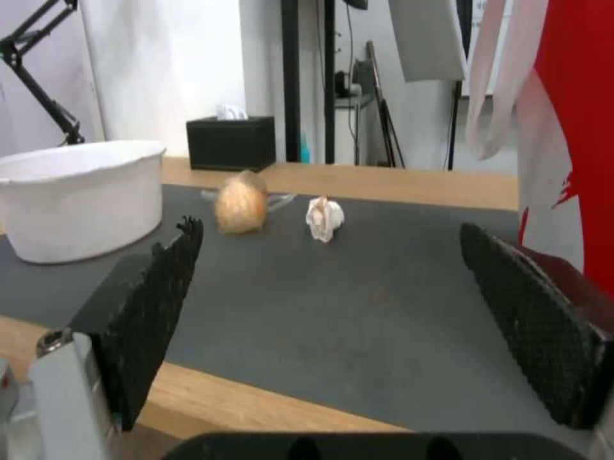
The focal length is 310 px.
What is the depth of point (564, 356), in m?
0.077
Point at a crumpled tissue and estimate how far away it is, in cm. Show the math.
Location: (323, 219)
Endpoints: (305, 213), (341, 225)
Apparent size = √((341 − 305)² + (225 − 213)²) = 38 px
Real size ≈ 5.7 cm
Distance from the camera = focal length × real size / apparent size = 310 × 5.7 / 38 = 46.5 cm
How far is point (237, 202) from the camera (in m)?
0.459
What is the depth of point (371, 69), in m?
2.639
